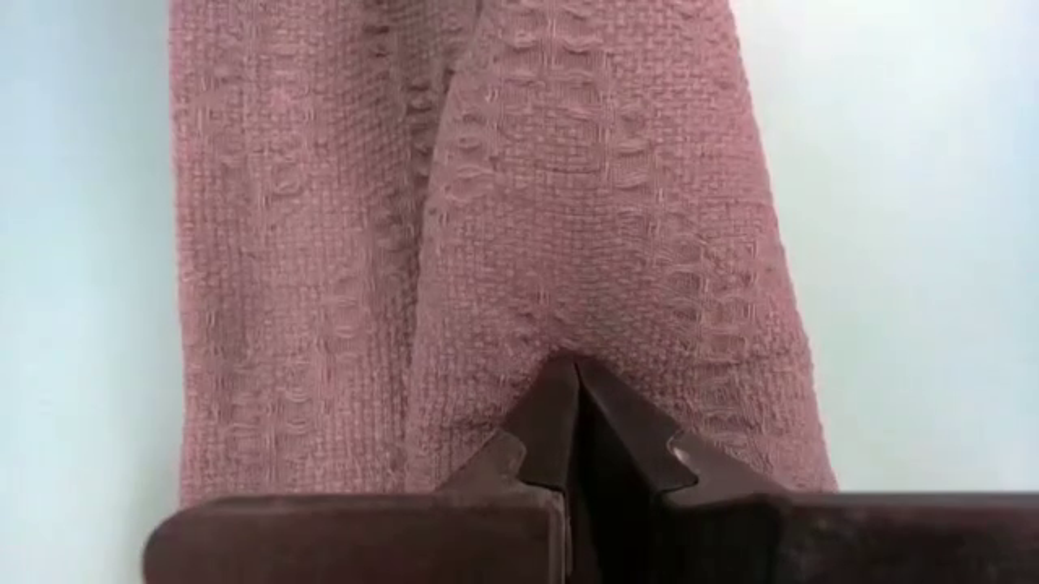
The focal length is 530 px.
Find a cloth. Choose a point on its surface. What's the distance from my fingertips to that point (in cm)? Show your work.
Where the fingertips would meet: at (572, 388), depth ≈ 11.0 cm
Cloth: at (474, 197), depth ≈ 11.2 cm
Ahead = object depth − fingertip depth = 11.2 − 11.0 = 0.2 cm
Right of the fingertips ≈ -2.1 cm
Down from the fingertips ≈ -4.0 cm
Distance = √(ahead² + right² + down²) = √(0.2² + (-2.1)² + (-4.0)²) = 4.5 cm
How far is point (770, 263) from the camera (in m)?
0.11
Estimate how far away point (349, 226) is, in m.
0.12
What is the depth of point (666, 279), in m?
0.11
